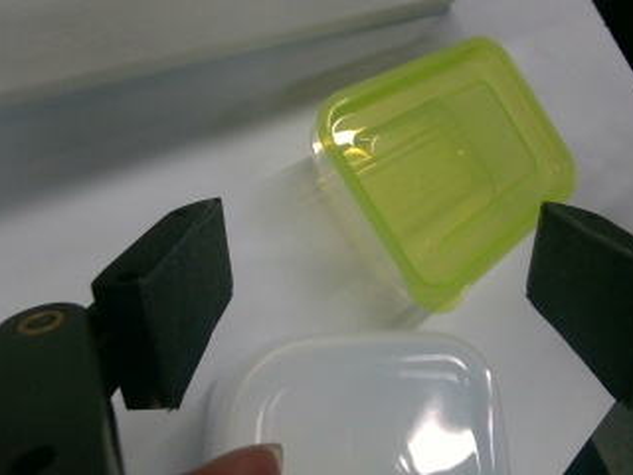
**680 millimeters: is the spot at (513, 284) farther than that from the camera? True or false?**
False.

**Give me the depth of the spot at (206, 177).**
About 219 millimeters from the camera.

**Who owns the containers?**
Can't tell from the photo.

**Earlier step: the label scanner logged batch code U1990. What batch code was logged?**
U1990

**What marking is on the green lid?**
A raised rectangular outline.

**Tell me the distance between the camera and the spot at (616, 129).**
Around 365 millimeters.

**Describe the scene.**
Two dark gripper jaws reach in from the left and right over a white surface. Between them is a clear container with a translucent green lid, and below it is a translucent whitish plastic lid or container. A fingertip shows at the bottom edge.

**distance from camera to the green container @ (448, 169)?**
Roughly 278 millimeters from the viewpoint.

